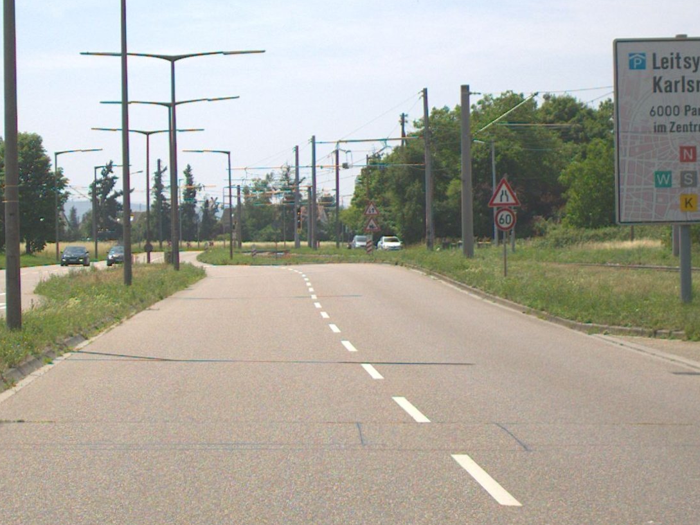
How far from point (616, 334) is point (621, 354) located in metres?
5.25

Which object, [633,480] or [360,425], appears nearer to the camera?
[633,480]

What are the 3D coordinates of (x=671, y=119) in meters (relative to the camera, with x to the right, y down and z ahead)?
(5.56, -2.46, 38.35)

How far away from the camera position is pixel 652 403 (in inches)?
841

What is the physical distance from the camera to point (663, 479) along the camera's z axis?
14.5 meters

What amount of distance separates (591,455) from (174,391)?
287 inches

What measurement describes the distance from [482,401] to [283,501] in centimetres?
849

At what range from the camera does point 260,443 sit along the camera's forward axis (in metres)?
16.9

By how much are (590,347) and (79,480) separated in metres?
18.7

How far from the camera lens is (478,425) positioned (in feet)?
61.7

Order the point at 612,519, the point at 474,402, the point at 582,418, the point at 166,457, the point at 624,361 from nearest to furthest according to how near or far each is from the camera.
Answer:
the point at 612,519, the point at 166,457, the point at 582,418, the point at 474,402, the point at 624,361

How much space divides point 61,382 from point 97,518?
1151cm

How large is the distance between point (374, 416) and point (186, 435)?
2.42m

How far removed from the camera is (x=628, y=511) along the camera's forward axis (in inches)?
501

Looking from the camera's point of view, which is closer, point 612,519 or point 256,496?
point 612,519

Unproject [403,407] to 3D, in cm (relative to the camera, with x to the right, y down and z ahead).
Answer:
(50, 135, 2067)

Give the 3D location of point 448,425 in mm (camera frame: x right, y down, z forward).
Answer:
(839, 1370, 18718)

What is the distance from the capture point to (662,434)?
59.1ft

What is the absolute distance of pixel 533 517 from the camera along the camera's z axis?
40.8 feet

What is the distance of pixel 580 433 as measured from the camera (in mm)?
17982

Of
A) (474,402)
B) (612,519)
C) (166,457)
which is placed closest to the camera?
(612,519)

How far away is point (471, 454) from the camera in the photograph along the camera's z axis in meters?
16.0

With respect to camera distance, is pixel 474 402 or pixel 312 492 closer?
pixel 312 492
